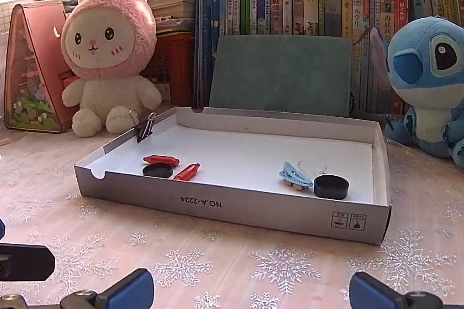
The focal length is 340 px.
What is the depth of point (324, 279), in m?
0.227
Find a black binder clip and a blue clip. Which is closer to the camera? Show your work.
Black binder clip: at (143, 128), depth ≈ 41.7 cm
Blue clip: at (292, 178), depth ≈ 32.9 cm
Comparison: 32.9 < 41.7
Closer: blue clip
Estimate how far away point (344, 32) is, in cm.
50.9
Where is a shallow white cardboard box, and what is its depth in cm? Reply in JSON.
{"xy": [241, 149], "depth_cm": 42.5}
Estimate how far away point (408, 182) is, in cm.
34.7
